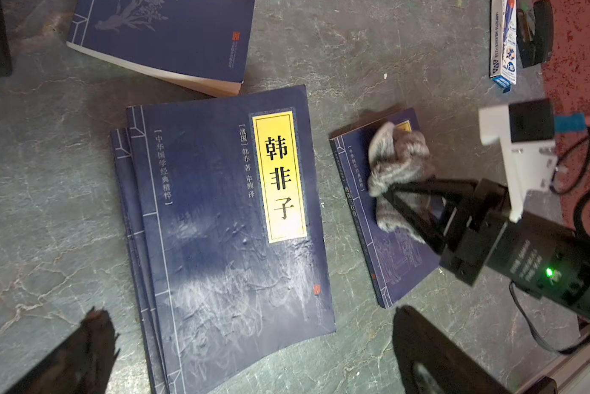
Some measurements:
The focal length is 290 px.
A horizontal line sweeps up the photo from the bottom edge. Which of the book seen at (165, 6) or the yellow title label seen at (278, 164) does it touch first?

the yellow title label

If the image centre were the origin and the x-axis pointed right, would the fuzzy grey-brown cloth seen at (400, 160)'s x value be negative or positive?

positive

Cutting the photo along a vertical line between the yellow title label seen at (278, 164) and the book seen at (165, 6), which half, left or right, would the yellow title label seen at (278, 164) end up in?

right

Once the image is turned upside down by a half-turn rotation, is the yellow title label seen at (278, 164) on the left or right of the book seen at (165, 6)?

left

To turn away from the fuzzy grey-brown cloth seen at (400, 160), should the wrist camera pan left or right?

left

